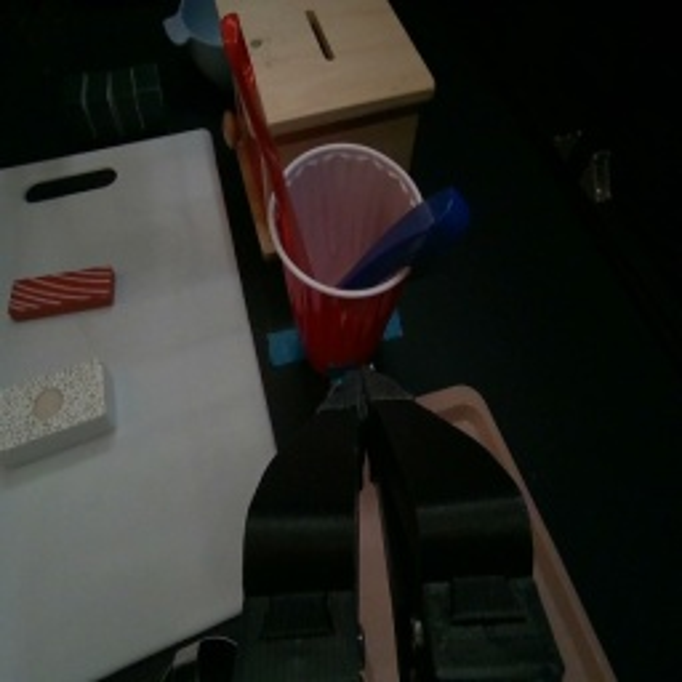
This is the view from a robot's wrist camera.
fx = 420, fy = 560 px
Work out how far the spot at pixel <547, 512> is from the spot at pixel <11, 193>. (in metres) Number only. 0.537
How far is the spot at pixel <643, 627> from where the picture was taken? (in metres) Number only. 0.280
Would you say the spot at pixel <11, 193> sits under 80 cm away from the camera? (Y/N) Y.
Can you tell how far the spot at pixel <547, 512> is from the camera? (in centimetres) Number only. 31.0
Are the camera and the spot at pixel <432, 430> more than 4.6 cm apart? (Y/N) Y.
